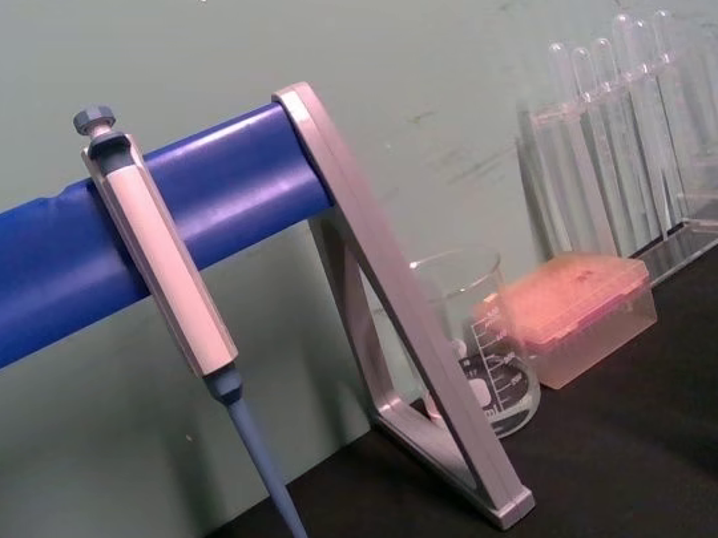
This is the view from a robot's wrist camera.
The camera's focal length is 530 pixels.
Query: Okay, point <350, 186> versus point <150, 87>: which one's closer to the camera?
Result: point <350, 186>
Query: Okay, point <626, 505> versus point <173, 43>: which one's closer to the camera?
Result: point <626, 505>
Query: Okay, point <295, 308> versus point <51, 372>: which one's closer to the camera?
Result: point <51, 372>
Query: what depth is point <298, 339> at
Answer in centimetres. No need to be exact. Number only.
Result: 44
Query: Next, the distance between point <298, 339> and point <350, 186>. Answer in centimetres. No need to be exact. Number only.
Result: 19
Query: How far is point <626, 505> from point <173, 43> in centimetres? No need to be exact. Number only.
Result: 43
